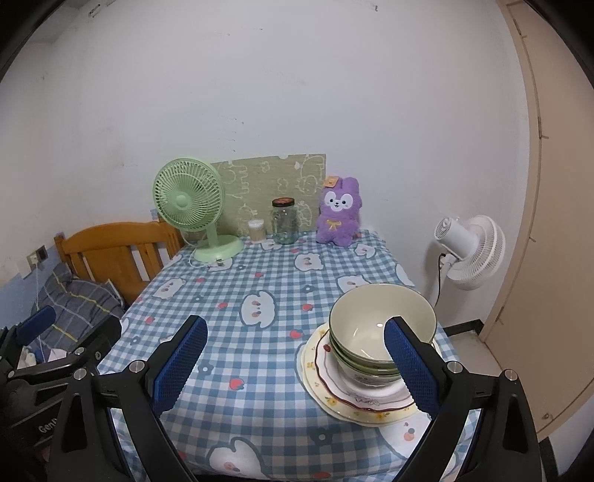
After a top-bottom mirror of this image, would the green fan at (193, 207) sit in the right or left half? left
If the camera were centred on the green fan at (193, 207) and should pan to centre the purple plush at (339, 211), which pan direction would be an error, left or right? left
Is more or less of the white fan at (471, 252) found on the photo's right half than on its left half? more
